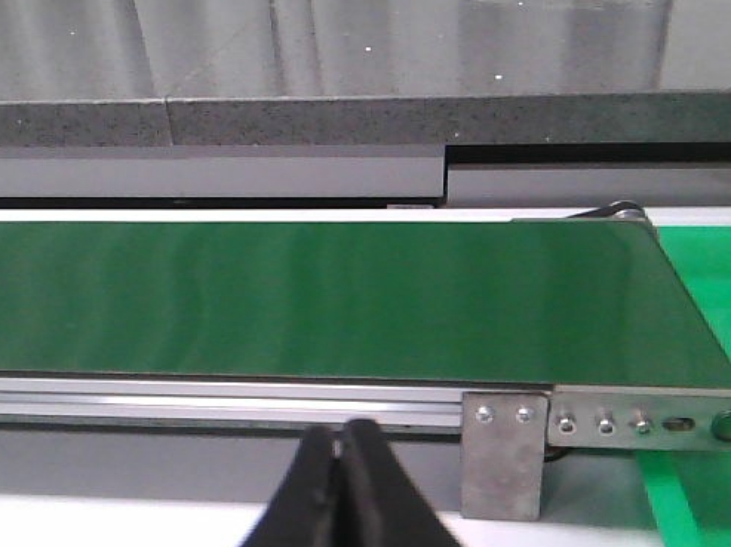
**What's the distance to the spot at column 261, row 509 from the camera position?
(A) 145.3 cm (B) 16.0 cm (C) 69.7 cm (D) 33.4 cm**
(D)

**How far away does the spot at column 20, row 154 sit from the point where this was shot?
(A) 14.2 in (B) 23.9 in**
(B)

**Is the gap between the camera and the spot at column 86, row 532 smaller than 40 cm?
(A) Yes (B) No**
(A)

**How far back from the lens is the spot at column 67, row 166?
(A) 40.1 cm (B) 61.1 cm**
(B)

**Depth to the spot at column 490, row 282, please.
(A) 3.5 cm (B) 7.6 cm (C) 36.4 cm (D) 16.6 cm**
(C)

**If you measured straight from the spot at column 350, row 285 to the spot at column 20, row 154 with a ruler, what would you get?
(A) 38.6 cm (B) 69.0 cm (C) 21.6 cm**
(A)

